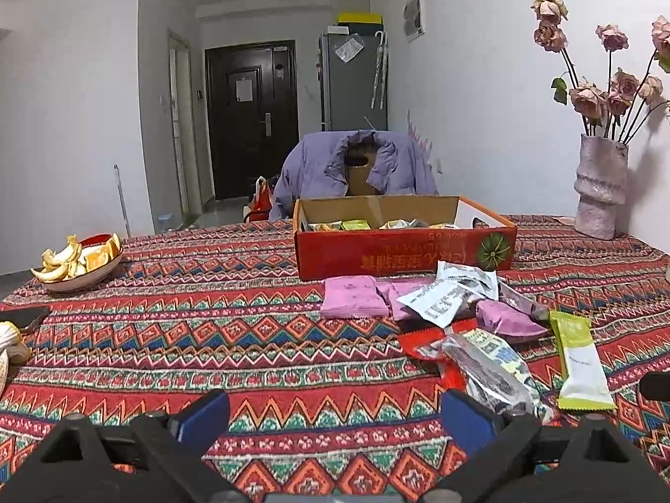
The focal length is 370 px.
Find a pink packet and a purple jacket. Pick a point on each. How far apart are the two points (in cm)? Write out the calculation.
Pink packet: at (349, 298), depth: about 41.7 cm
Purple jacket: at (313, 171), depth: about 131.5 cm
Gap across the image: about 49.5 cm
Depth gap = 131.5 - 41.7 = 89.8 cm
Distance = sqrt(gap across the image^2 + depth gap^2) = sqrt(49.5^2 + 89.8^2) = 102.5 cm
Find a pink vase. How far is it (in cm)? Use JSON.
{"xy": [600, 182], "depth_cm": 63.1}
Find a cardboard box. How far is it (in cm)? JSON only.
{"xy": [324, 253], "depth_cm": 48.5}
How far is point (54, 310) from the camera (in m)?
0.445
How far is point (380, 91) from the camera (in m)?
2.764
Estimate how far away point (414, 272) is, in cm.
51.0
